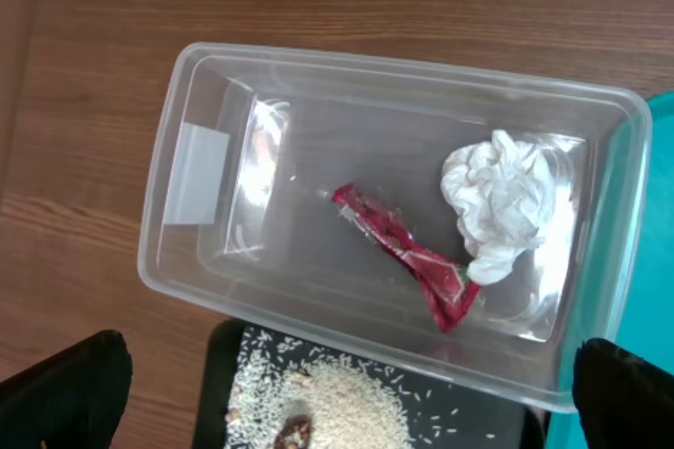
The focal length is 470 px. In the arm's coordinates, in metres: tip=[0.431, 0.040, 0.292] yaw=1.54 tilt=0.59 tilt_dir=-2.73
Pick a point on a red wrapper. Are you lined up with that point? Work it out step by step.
Red wrapper: at (449, 290)
Where the gripper would land: (450, 261)
Error right in the picture ≈ 0.000 m
Error up in the picture ≈ -0.022 m
Picture right, in the arm's axes = (cos(yaw), sin(yaw)) = (cos(1.54), sin(1.54)) = (0.031, 1.000)
Picture up, in the arm's axes = (-sin(yaw), cos(yaw)) = (-1.000, 0.031)
Move = error right × picture right + error up × picture up = 0.000 × (0.031, 1.000) + (-0.022) × (-1.000, 0.031) = (0.022, -0.001) m
New position = tip + move = (0.431, 0.040) + (0.022, -0.001) = (0.453, 0.039) m
Distance to move = √(0.022² + (-0.001)²) = 0.022 m
Lined up (within 0.02 m)? 0.022 ≥ 0.02, so no
